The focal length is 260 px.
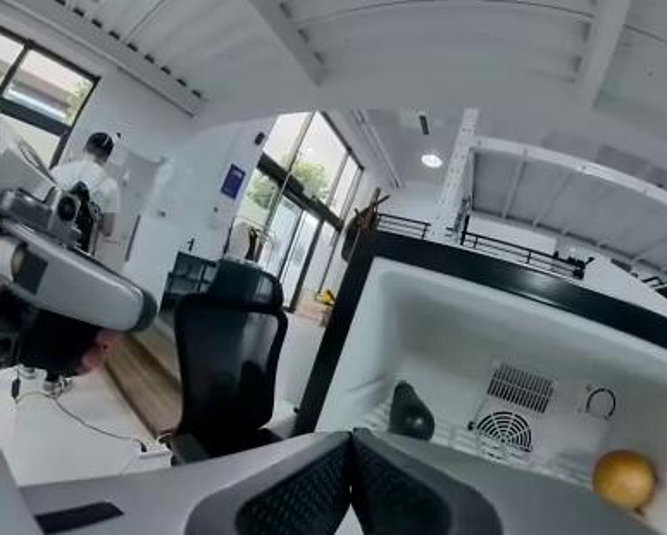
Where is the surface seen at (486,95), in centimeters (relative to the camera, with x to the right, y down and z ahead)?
(94.9, -112.8, 137.4)

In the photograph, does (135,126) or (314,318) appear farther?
(314,318)

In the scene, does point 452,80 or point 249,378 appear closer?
point 249,378

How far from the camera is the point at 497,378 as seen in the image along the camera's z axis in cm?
29.8

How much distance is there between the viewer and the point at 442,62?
1.444 meters

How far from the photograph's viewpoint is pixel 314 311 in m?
5.733

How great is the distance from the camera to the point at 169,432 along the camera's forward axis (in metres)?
1.290

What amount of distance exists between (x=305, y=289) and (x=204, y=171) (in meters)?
3.484

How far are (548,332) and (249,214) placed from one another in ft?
14.700

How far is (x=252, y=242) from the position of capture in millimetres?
3963

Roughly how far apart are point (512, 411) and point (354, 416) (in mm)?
232

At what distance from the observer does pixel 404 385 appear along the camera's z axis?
0.317 metres

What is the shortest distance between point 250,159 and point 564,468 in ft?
14.171

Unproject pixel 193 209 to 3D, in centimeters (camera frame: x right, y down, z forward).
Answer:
(-182.3, -78.0, 322.4)

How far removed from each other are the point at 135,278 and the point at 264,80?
2373 millimetres

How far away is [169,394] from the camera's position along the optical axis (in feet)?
5.418

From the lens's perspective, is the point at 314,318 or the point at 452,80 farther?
the point at 314,318

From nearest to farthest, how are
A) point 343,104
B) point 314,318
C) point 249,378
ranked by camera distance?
1. point 249,378
2. point 343,104
3. point 314,318

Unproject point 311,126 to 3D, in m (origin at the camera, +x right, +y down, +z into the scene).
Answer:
(-0.454, -2.729, 4.822)

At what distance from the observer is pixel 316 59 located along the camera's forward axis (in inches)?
71.11

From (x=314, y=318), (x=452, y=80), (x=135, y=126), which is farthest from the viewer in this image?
(x=314, y=318)

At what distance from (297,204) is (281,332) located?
4.342m

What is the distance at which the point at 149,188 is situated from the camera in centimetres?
245.4
